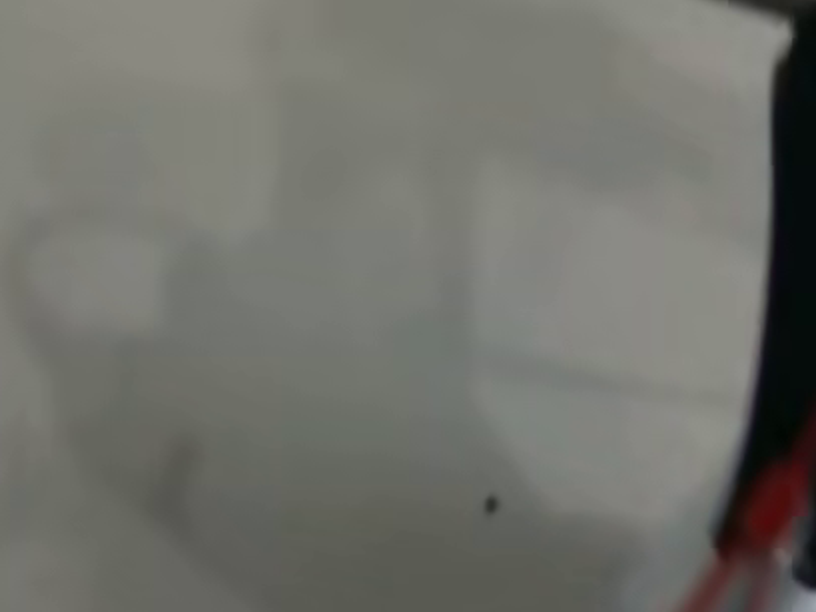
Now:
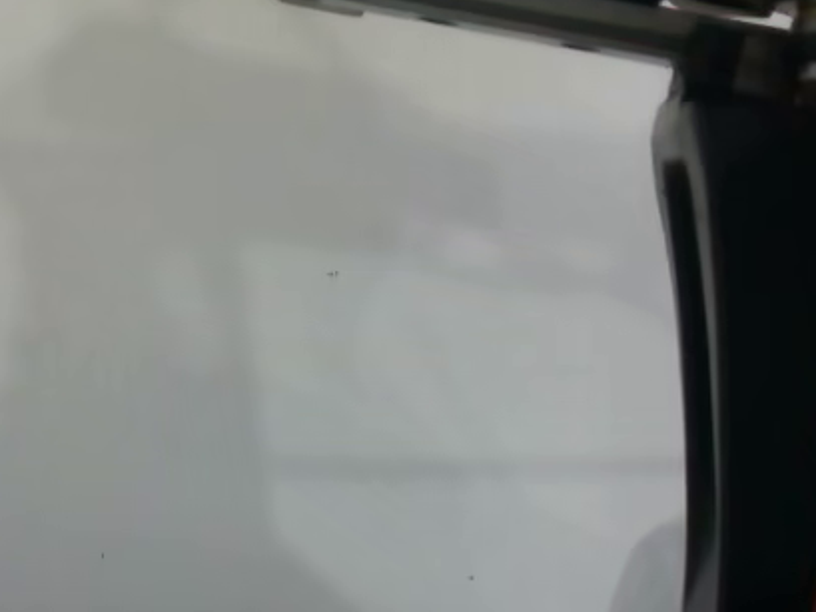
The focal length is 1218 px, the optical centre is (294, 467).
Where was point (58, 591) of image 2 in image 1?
[264, 416]
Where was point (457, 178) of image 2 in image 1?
[672, 112]
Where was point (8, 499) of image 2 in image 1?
[232, 331]
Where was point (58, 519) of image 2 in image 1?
[271, 356]
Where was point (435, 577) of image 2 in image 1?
[598, 468]
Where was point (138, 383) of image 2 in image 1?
[354, 252]
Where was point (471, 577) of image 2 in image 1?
[631, 475]
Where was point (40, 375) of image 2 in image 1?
[271, 231]
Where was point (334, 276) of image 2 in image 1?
[542, 185]
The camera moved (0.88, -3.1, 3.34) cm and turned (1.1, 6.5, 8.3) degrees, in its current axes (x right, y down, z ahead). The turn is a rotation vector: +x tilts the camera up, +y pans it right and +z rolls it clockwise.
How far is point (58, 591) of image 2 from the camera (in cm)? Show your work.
Match in image 1: (264, 416)
Lens distortion: small
With the camera's turn undone = (264, 416) rotated by (-1.1, -6.5, -8.3) degrees = (120, 454)
Shift in y = 454 - 591 = -137 px
Pixels from centre = 454 - 467 = -13 px
Depth = (focal length × move down - pixels from centre × move ahead) / shift = (1218 × (-3.1) - (-13) × 3.34) / (-137) = (-3775.8 - (-43.42)) / (-137) = -3732.38 / (-137) = 27.2 cm
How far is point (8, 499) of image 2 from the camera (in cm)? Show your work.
Match in image 1: (232, 331)
Lens distortion: small
With the camera's turn undone = (232, 331) rotated by (-1.1, -6.5, -8.3) degrees = (75, 373)
Shift in y = 373 - 499 = -126 px
Pixels from centre = 373 - 467 = -94 px
Depth = (focal length × move down - pixels from centre × move ahead) / shift = (1218 × (-3.1) - (-94) × 3.34) / (-126) = (-3775.8 - (-313.96)) / (-126) = -3461.84 / (-126) = 27.5 cm
